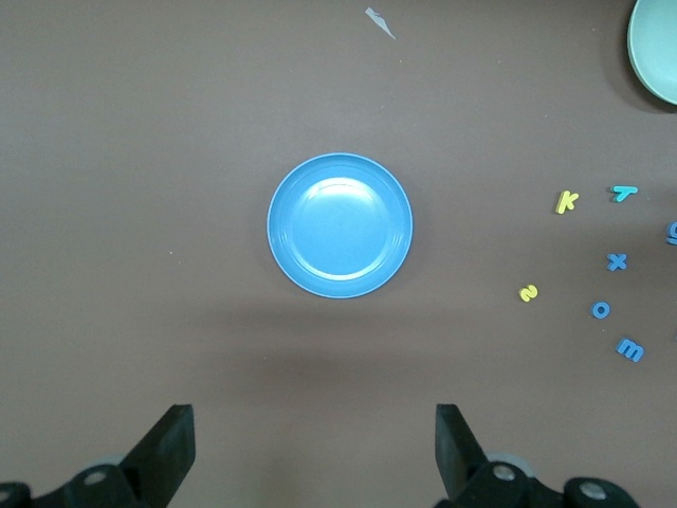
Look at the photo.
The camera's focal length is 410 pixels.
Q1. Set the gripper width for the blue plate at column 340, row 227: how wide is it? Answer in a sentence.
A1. To fit around the blue plate at column 340, row 227, the fingers should spread 19.9 centimeters.

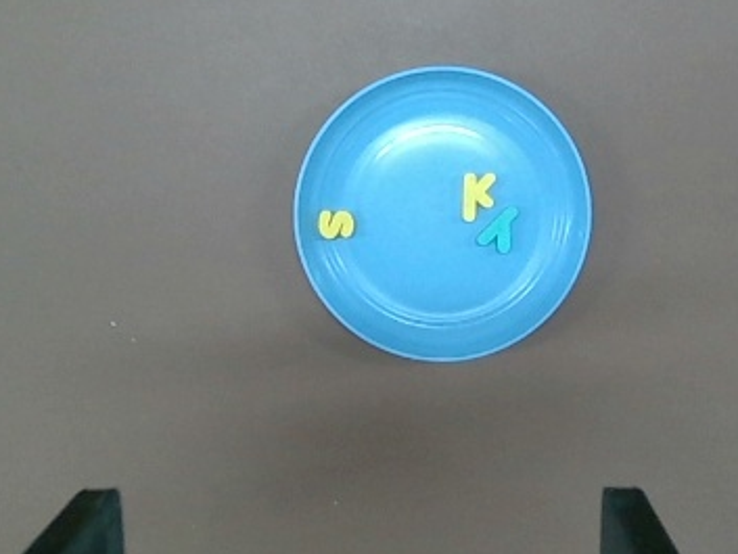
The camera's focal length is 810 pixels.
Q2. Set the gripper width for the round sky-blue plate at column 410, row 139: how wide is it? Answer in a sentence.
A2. To fit around the round sky-blue plate at column 410, row 139, the fingers should spread 19.9 centimeters.

